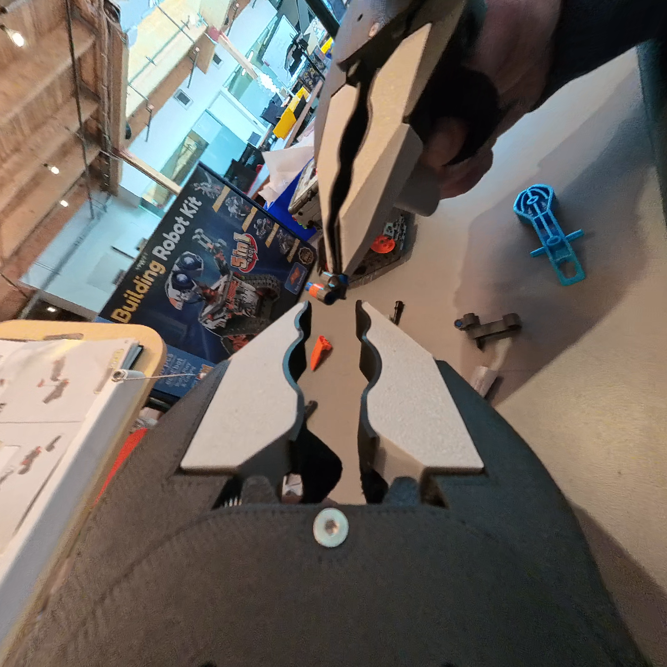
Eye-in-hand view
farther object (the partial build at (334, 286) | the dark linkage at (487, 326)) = dark linkage
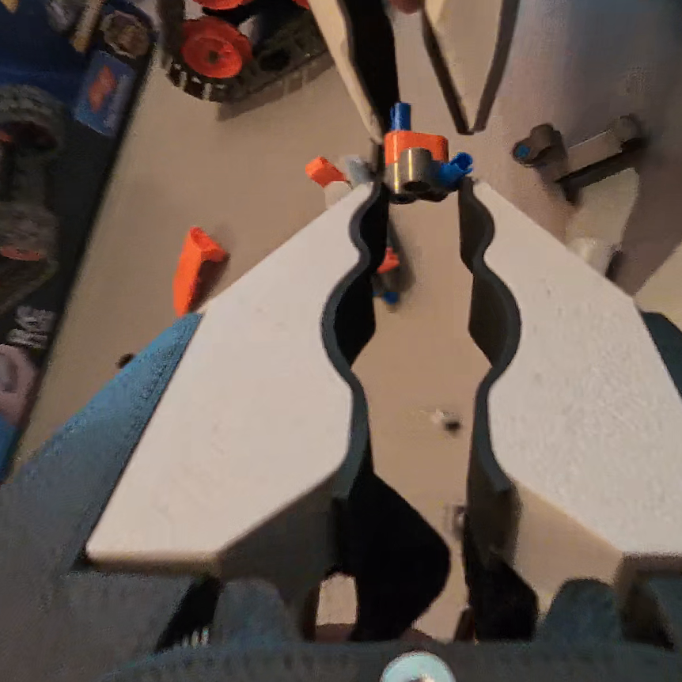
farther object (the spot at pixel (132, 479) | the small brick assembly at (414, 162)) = small brick assembly at (414, 162)
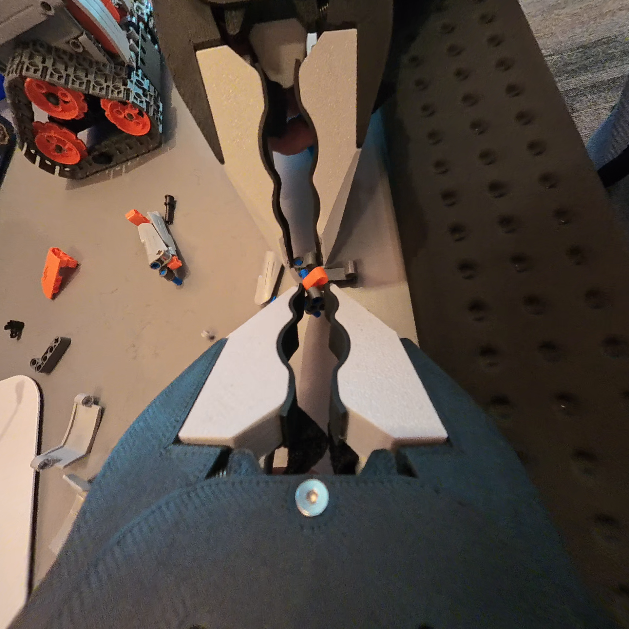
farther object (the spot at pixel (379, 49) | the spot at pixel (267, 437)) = spot at pixel (379, 49)
